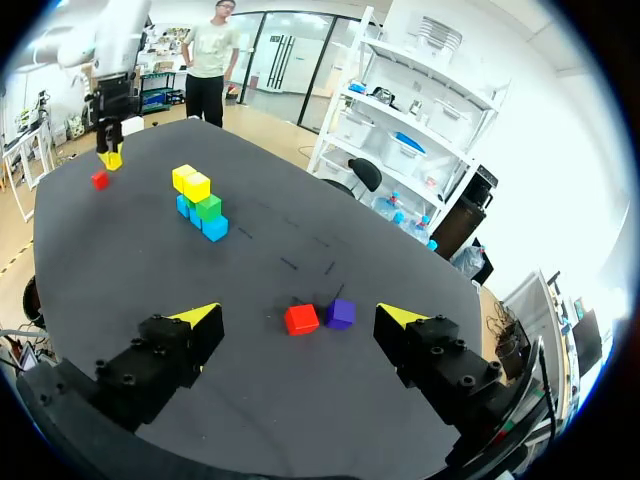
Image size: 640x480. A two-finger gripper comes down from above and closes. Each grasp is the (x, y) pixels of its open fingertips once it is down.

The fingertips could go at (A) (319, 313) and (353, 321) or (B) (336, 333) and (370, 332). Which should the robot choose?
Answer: A

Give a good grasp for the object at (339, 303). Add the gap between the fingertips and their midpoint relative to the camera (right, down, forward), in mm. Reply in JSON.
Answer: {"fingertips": [[333, 342], [339, 295]], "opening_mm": 76, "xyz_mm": [43, 118, 275]}

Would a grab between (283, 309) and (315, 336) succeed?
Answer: Yes

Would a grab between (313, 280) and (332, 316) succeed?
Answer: No

